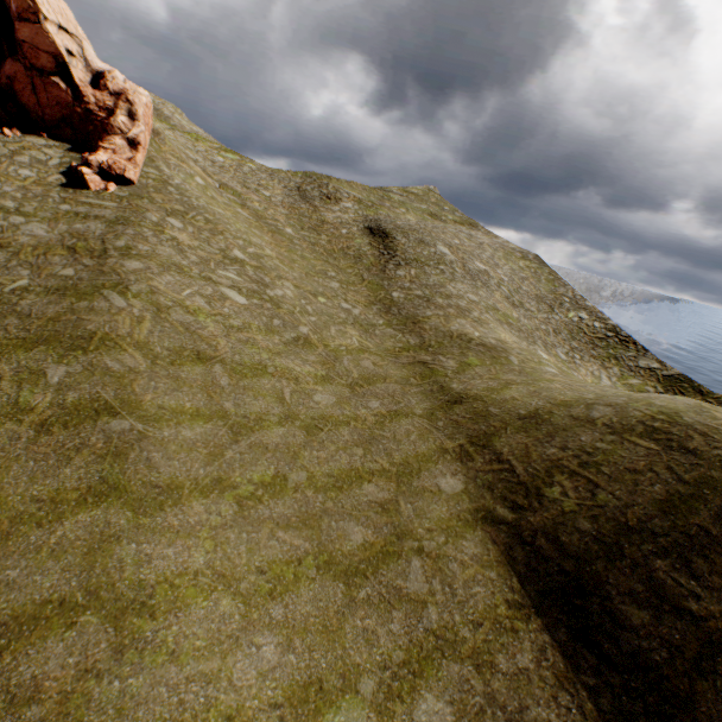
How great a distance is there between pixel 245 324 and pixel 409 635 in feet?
50.3

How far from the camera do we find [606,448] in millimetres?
15002

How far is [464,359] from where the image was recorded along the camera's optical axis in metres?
23.5

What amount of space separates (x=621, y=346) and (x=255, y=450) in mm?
39097

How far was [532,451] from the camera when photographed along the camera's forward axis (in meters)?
15.8

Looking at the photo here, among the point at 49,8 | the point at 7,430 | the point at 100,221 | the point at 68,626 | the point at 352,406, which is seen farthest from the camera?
the point at 49,8

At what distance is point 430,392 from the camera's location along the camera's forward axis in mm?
21011

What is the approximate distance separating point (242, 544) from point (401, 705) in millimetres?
6111

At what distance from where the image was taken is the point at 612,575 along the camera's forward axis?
38.7ft

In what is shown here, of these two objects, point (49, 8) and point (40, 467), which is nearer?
point (40, 467)

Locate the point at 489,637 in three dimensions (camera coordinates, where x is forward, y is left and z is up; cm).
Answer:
(1142, -386, -821)

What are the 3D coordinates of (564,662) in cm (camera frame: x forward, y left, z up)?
(1094, -585, -860)

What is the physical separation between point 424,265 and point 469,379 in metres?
16.6

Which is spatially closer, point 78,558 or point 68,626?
point 68,626

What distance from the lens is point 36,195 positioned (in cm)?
2071

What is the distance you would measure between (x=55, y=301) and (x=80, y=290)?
103cm

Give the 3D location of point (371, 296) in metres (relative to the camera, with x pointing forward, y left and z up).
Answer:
(29.64, -0.84, 5.11)

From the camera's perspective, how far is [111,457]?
1258 centimetres

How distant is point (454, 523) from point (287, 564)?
6.12m

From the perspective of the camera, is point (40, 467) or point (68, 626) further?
point (40, 467)

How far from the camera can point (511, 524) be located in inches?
544

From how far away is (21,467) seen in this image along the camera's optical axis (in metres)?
11.7

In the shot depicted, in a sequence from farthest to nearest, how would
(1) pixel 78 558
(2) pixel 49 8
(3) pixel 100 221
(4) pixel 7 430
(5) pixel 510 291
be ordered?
(5) pixel 510 291
(2) pixel 49 8
(3) pixel 100 221
(4) pixel 7 430
(1) pixel 78 558
